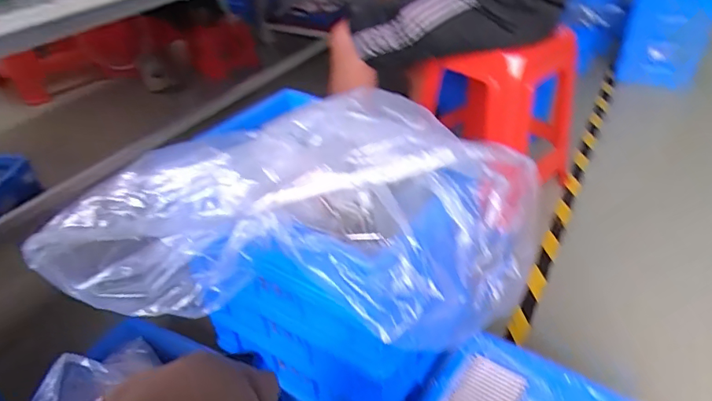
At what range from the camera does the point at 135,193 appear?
662 millimetres

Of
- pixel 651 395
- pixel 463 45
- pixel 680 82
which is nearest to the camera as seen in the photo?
pixel 651 395

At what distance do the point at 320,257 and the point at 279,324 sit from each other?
0.830 feet

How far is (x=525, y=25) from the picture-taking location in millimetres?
1152

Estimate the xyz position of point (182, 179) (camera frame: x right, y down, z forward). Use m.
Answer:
(-0.219, -0.026, 0.652)

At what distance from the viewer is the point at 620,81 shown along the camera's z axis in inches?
78.90

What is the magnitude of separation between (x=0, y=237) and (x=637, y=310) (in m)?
1.366

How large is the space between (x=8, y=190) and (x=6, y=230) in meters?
0.315

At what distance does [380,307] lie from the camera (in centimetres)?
57.5

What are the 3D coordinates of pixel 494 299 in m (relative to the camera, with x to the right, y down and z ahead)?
(0.177, 0.126, 0.626)

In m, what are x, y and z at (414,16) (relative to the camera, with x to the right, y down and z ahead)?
(0.134, -0.417, 1.130)

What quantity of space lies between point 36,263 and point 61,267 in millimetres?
27

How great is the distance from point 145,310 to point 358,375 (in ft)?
1.065

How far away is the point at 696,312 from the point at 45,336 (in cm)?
149.0

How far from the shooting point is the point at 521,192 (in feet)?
1.858

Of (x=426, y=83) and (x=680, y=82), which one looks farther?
(x=680, y=82)

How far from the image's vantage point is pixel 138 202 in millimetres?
661

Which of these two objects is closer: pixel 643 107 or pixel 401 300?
pixel 401 300

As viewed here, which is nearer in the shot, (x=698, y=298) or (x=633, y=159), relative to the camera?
(x=698, y=298)

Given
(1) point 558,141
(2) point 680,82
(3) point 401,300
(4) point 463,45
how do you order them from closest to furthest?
(3) point 401,300
(4) point 463,45
(1) point 558,141
(2) point 680,82

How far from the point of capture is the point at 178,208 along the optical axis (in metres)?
0.665

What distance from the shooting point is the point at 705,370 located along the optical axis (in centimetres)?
90.1

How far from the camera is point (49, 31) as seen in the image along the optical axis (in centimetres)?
61.9
